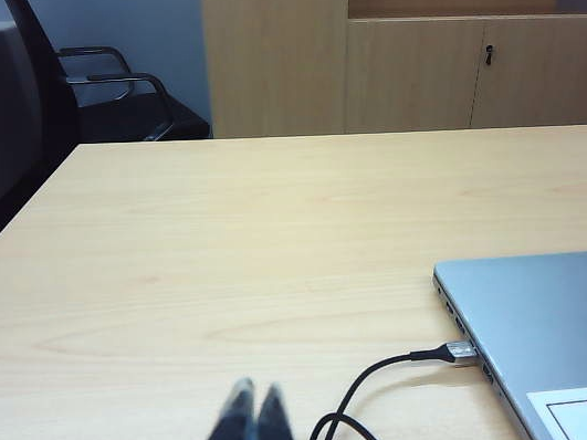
Tell me how far into the scene the point at <128, 303> sits, measured from the camera.
Answer:
Approx. 38.7 cm.
Tell me how far into the scene the point at <415, 396> sits, measured from the camera.
Answer:
Approx. 30.0 cm.
Tell me how far into the scene the point at <495, 394> sits, measured from the camera.
Answer:
Approx. 29.9 cm.
